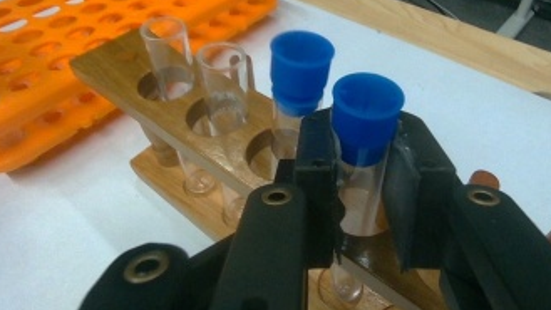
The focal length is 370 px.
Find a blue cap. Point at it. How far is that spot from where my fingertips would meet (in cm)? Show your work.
Where the fingertips would meet: at (351, 143), depth ≈ 11.2 cm
Blue cap: at (369, 96), depth ≈ 7.3 cm
Forward = object depth - fingertip depth = 7.3 - 11.2 = -3.9 cm
Right of the fingertips ≈ 0.0 cm
Down from the fingertips ≈ -1.2 cm
Total distance = √(forward² + right² + down²) = √((-3.9)² + 0.0² + (-1.2)²) = 4.1 cm
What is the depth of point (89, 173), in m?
0.22
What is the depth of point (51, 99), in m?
0.20
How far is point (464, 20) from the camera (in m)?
1.53
